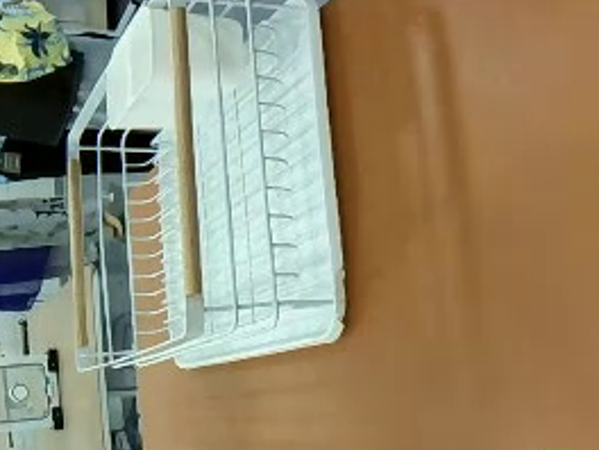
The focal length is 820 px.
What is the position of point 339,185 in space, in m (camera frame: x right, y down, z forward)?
(0.036, -0.036, 0.738)

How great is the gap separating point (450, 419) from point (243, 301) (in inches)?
15.12

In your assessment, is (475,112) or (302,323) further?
(302,323)

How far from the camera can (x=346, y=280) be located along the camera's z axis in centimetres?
72.3

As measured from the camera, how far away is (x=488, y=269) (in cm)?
54.9

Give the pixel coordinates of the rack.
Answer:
(212, 189)

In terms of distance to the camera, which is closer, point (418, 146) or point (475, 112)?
point (475, 112)

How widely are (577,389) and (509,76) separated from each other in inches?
8.28

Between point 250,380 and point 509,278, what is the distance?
1.529ft

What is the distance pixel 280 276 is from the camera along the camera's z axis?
0.819 m

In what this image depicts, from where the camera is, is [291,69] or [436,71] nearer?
[436,71]

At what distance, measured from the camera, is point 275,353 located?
862mm

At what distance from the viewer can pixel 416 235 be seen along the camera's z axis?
2.062 ft

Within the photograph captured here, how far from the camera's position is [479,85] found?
1.840 ft

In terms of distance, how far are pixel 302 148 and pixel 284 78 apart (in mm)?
81

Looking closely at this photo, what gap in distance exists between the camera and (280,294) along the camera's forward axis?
32.61 inches

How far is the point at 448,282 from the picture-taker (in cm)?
59.1

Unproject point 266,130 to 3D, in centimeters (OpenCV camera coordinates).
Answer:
(-3.4, -9.8, 85.2)
